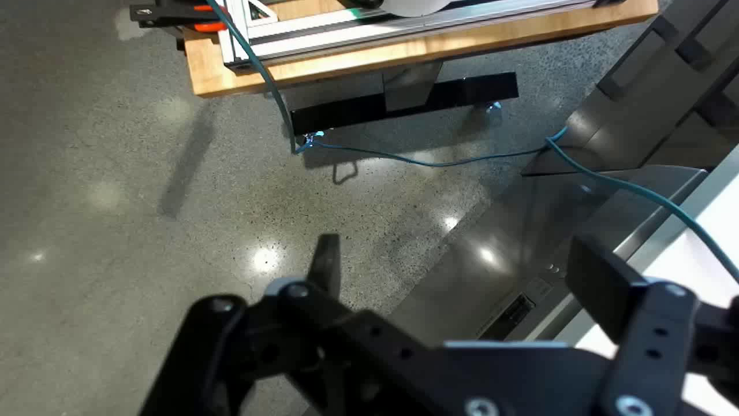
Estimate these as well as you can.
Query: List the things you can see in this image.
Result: I can see a black gripper, a shiny concrete floor, a wooden tabletop with a metal rail, a blue-green cable, and a stainless steel appliance beside a white surface.
Query: What distance separates the floor at [370, 213] from the camera? Answer in a sentence.
Result: Looking through the camera, the floor at [370, 213] is about 4.3 ft away.
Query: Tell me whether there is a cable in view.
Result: Yes, there is a cable in view.
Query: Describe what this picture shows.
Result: A black robotic gripper is seen above a polished concrete floor, with the edge of a wooden table at the top, a stainless steel appliance and white surface on the right, and a blue-green cable running between the two sides.
